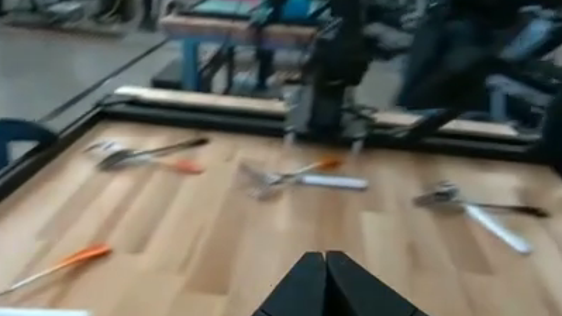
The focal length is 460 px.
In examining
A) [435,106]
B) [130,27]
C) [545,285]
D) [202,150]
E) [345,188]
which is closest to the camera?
[435,106]

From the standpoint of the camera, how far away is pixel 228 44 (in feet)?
5.788

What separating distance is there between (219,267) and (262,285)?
49 mm

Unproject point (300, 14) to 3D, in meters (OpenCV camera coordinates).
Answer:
(0.076, -0.543, 1.791)

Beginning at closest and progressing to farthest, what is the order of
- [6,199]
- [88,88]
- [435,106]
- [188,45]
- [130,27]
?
[435,106]
[6,199]
[188,45]
[88,88]
[130,27]

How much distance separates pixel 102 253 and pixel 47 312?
0.090m

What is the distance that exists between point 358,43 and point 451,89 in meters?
0.299

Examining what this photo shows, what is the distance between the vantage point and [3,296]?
14.89 inches

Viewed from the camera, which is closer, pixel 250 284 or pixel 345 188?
pixel 250 284

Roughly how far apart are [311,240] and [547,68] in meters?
0.270

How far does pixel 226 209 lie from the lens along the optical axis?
534 millimetres

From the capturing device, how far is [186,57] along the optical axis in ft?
5.895

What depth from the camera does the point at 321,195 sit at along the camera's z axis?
0.583m

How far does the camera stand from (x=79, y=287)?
1.305 feet

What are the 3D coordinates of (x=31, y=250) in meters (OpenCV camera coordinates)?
(-0.243, 0.090, 0.438)

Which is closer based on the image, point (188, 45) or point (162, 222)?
point (162, 222)

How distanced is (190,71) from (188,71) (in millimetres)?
12

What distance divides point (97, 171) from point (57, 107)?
285.3cm

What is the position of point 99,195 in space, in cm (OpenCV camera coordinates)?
(-21.6, 4.5, 54.3)

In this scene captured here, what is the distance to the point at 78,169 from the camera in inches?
23.39

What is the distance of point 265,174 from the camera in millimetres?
626

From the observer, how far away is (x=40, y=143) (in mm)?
615

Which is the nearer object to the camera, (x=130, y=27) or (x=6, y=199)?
(x=6, y=199)
